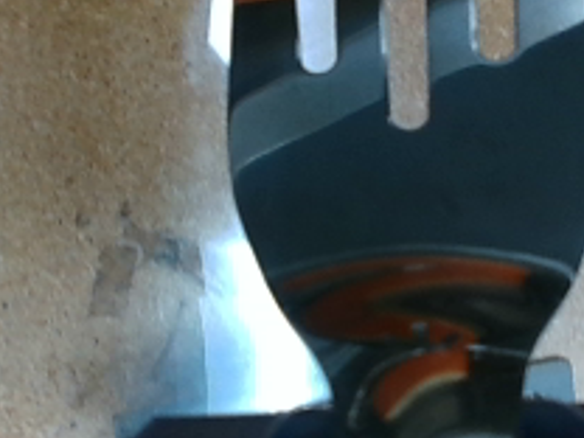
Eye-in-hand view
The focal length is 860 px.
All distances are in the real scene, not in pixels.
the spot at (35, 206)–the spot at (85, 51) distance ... 4.9 centimetres
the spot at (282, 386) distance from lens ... 28.7 centimetres
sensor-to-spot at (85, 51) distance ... 26.4 centimetres
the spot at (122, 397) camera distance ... 27.5 centimetres
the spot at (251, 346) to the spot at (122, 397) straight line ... 4.4 centimetres
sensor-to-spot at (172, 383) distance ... 27.8 centimetres
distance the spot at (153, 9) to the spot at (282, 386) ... 12.7 centimetres
